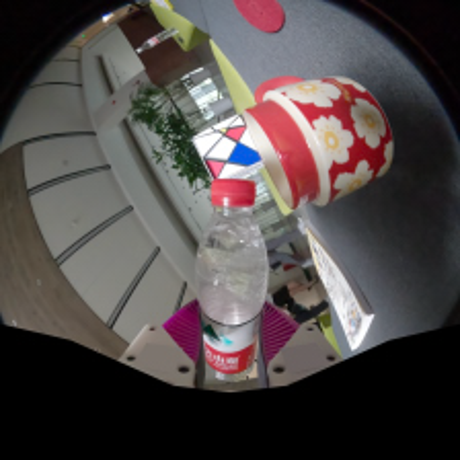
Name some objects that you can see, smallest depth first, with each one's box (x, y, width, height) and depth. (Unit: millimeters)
1. red floral container: [242, 78, 152, 131], 73 mm
2. colorful geometric box: [193, 115, 70, 64], 604 mm

